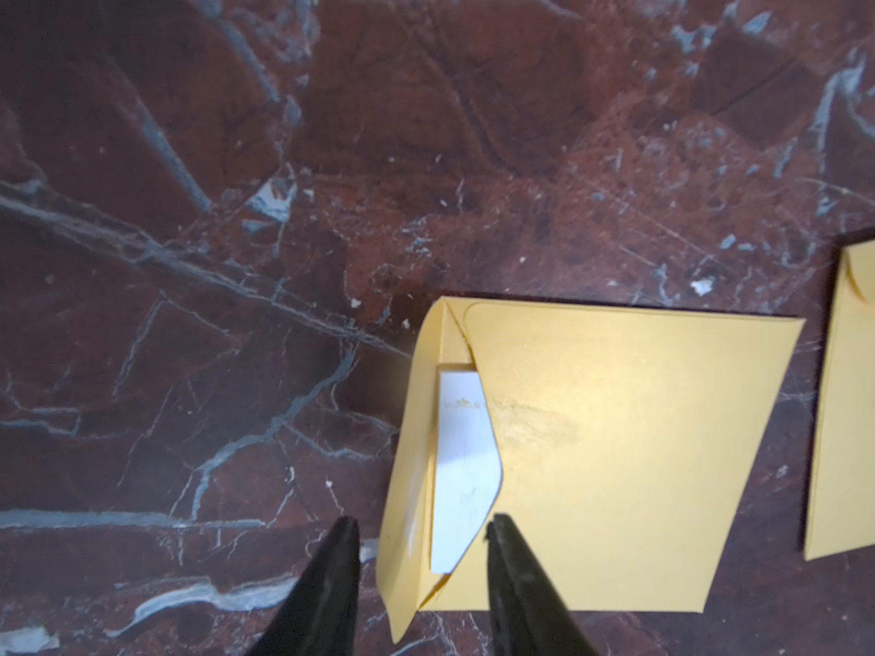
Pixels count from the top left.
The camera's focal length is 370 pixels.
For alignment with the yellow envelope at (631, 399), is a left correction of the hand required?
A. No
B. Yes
A.
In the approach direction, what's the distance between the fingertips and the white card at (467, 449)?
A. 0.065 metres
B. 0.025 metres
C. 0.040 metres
B.
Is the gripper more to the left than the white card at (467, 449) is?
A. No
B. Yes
B.
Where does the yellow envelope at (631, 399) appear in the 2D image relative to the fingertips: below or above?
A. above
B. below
A.
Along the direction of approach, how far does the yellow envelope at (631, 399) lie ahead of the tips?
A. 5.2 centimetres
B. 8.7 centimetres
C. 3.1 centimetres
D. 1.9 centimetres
C.
